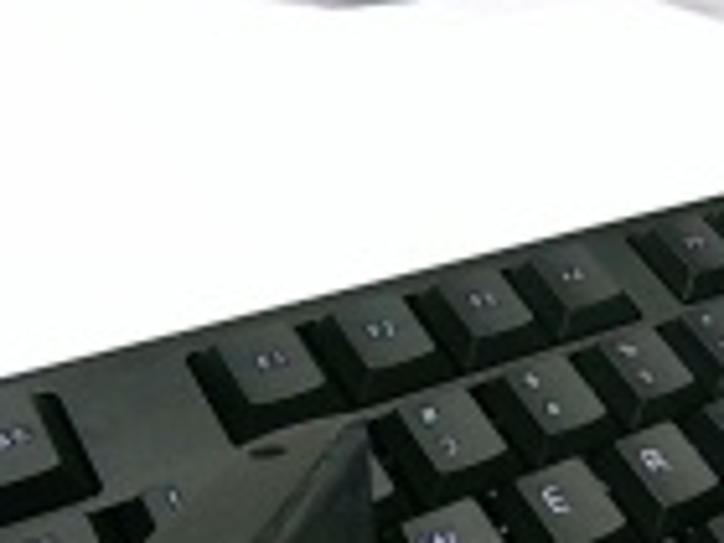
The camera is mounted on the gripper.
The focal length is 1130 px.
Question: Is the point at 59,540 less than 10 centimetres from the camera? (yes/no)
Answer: no

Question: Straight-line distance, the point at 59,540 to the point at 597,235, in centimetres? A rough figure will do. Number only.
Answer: 11

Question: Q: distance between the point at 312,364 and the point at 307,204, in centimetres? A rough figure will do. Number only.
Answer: 7

